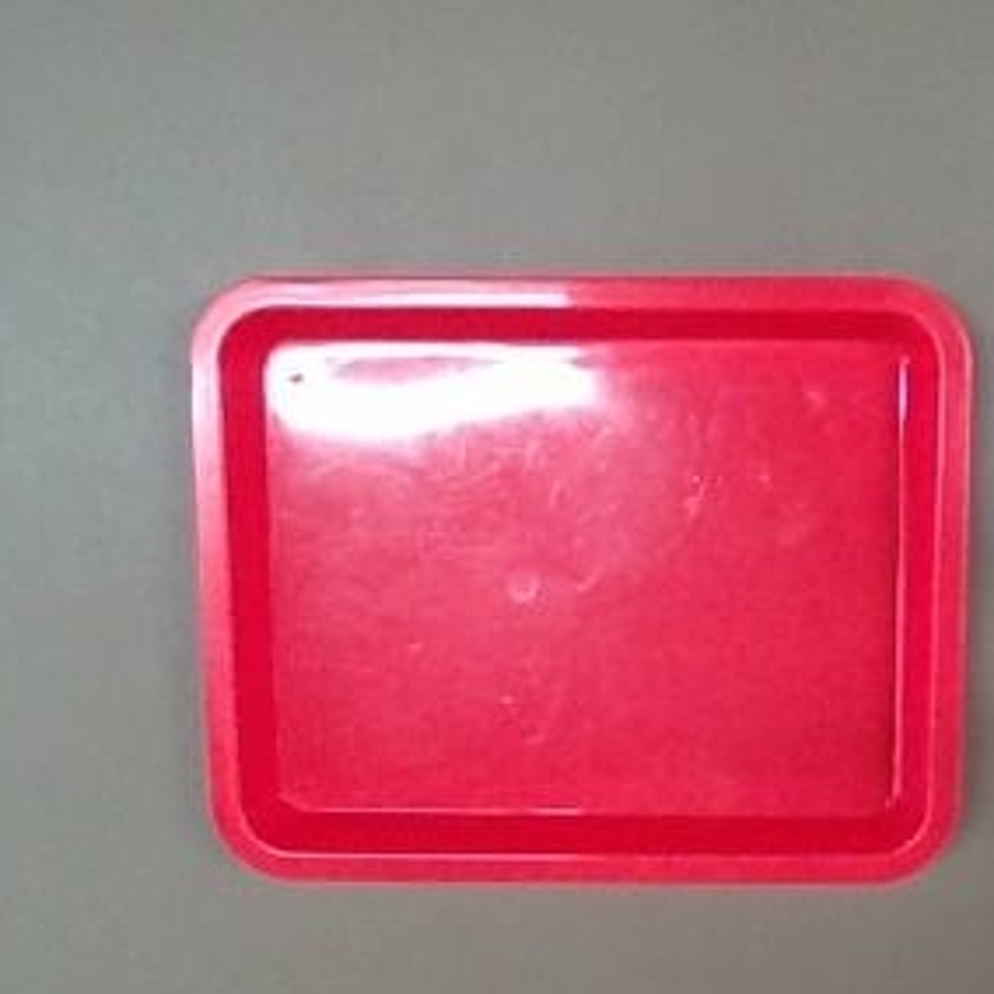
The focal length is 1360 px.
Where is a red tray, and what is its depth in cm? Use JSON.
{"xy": [586, 561], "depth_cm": 61.7}
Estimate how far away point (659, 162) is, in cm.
59.3
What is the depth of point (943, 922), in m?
0.643
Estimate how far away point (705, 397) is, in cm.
60.6
